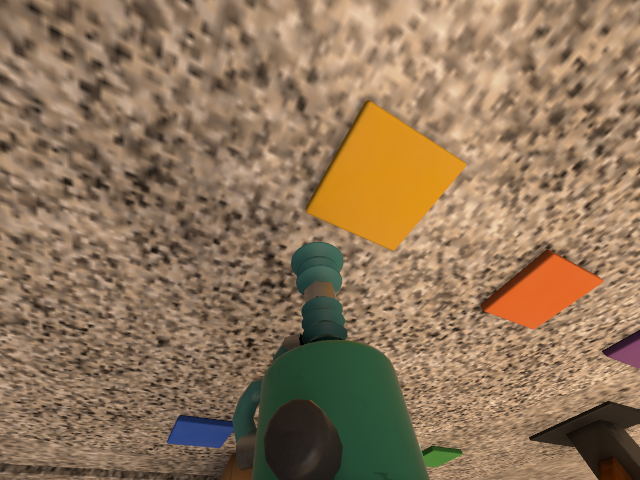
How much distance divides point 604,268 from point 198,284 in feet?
1.087

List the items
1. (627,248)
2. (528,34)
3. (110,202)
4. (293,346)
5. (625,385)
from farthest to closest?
(625,385) > (627,248) > (110,202) > (528,34) > (293,346)

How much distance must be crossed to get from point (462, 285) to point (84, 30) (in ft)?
0.904

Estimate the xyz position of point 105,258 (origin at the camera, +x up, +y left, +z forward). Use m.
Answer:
(-0.013, 0.146, 0.178)

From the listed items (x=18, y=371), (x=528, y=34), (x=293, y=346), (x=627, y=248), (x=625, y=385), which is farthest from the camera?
(x=625, y=385)

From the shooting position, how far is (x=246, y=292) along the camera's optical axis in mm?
206

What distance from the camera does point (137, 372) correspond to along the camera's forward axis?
25.7 cm

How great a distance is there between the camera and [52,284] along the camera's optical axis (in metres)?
0.187

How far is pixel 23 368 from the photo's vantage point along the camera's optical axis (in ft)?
0.787

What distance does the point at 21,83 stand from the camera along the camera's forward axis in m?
0.120

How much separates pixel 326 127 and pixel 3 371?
36.0 cm

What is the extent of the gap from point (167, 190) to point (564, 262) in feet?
0.935

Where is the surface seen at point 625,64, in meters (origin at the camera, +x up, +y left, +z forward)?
(0.089, -0.156, 0.133)

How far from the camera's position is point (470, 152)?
0.154 m

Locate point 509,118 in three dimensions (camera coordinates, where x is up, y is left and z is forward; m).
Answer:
(0.067, -0.105, 0.144)

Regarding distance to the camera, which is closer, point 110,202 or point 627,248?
point 110,202

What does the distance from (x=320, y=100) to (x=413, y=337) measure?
8.93 inches

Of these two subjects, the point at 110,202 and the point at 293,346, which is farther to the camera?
the point at 110,202

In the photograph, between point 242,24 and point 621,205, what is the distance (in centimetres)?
26.4

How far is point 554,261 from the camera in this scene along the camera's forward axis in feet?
0.654

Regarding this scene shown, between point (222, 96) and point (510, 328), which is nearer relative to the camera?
point (222, 96)

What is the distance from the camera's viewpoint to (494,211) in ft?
0.587

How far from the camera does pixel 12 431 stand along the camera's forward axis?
12.06 inches
